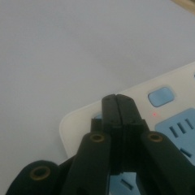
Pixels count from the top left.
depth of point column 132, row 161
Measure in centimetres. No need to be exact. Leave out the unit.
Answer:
8
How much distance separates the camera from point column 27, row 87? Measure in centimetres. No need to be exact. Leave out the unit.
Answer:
16
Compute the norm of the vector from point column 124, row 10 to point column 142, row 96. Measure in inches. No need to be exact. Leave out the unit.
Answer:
5
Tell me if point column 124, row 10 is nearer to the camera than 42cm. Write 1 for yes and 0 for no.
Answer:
1
